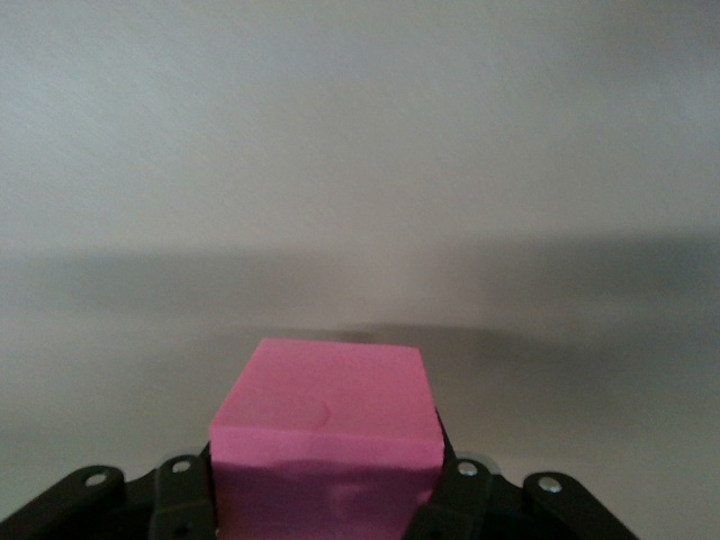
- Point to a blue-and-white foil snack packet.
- I can't find the blue-and-white foil snack packet in this picture.
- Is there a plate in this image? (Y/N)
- N
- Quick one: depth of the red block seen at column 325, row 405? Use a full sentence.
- The z-distance from the camera to the red block seen at column 325, row 405 is 13 centimetres.
